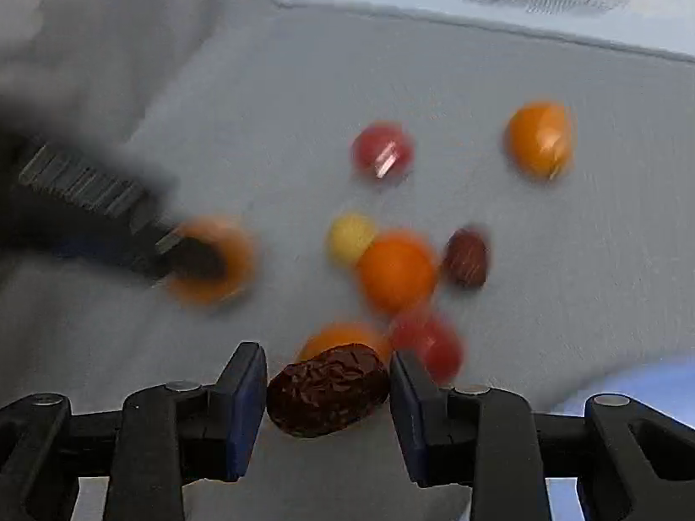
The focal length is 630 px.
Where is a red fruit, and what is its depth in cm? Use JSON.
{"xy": [420, 331], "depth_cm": 24.9}
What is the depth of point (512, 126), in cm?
31.9
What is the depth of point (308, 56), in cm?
42.2
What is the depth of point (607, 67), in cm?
35.6
